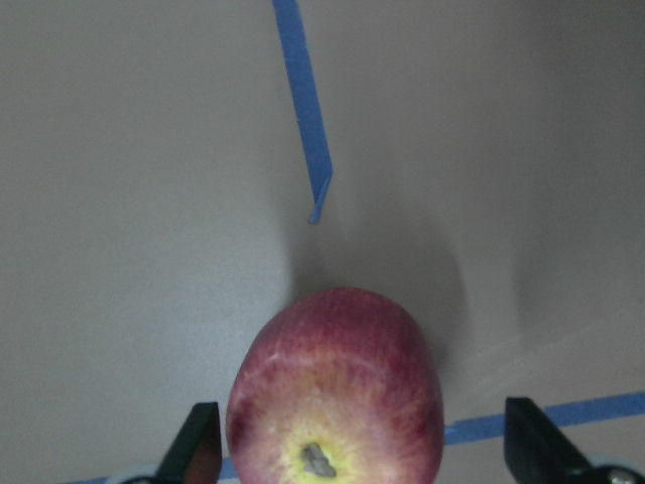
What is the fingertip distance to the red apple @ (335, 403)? 3.0 centimeters.
